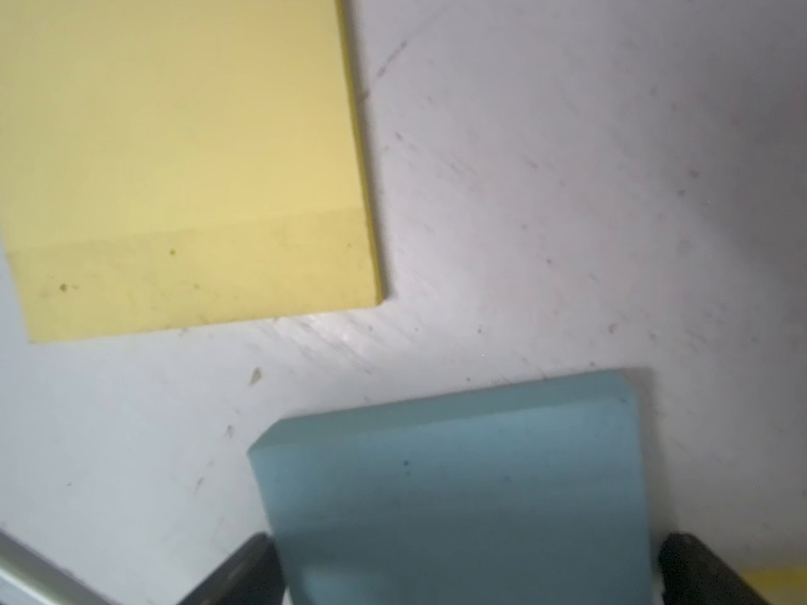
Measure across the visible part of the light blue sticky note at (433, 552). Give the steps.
Actual size ≈ 7.5 cm
Edge pixels: (283, 566), (647, 533)
Apparent size = √((647 - 283)² + (566 - 533)²) = 365 px
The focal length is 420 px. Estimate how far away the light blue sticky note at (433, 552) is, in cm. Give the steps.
Distance from the camera = focal length · actual size / apparent size = 420 · 7.5 / 365 = 8.6 cm
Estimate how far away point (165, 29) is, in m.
0.08
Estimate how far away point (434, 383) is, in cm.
9.0
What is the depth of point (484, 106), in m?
0.08
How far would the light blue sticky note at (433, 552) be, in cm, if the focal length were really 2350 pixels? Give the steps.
Distance from the camera = focal length · actual size / apparent size = 2350 · 7.5 / 365 = 48.3 cm
